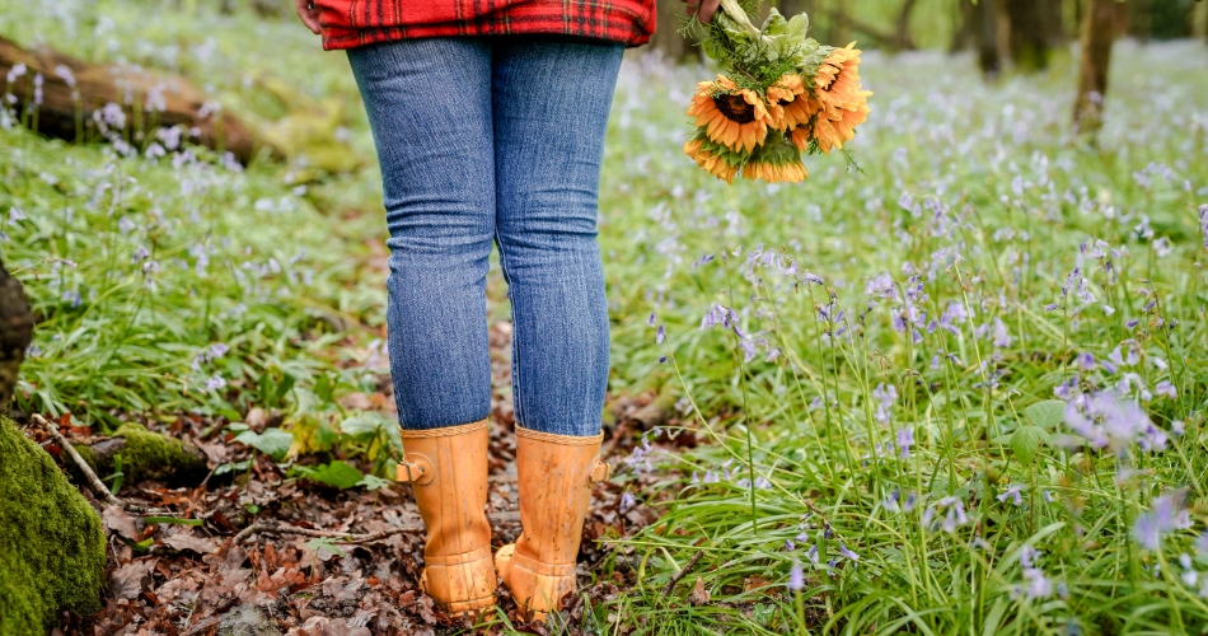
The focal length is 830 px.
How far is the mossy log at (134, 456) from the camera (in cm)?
201.2
